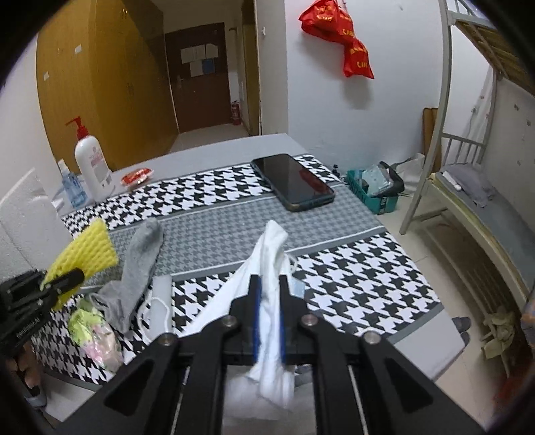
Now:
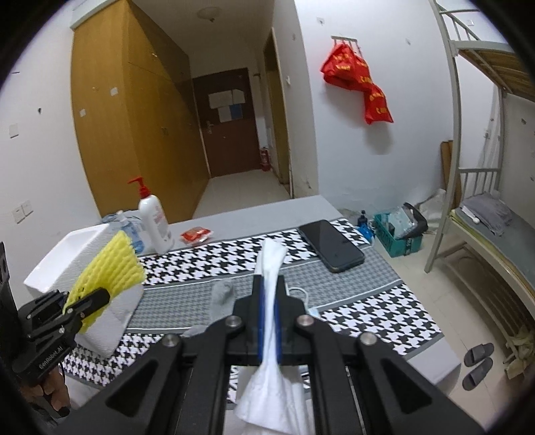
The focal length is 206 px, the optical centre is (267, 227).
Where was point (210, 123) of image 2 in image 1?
[180, 77]
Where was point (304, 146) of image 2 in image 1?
[275, 96]
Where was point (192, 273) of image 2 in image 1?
[124, 219]
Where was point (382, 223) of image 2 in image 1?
[355, 179]
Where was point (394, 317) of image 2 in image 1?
[376, 276]
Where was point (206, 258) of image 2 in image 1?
[142, 200]
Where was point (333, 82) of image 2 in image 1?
[312, 31]
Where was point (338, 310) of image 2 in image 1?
[297, 261]
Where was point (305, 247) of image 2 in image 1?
[258, 181]
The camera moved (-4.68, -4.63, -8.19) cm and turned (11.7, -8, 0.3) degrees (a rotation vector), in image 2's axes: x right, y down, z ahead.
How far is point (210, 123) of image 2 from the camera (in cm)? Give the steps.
In image 1: (180, 77)
Lens distortion: too large to triangulate
Depth by eye ≈ 336.4 cm
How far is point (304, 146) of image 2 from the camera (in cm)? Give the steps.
In image 1: (275, 96)
Lens distortion: too large to triangulate
Depth by eye ≈ 153.7 cm
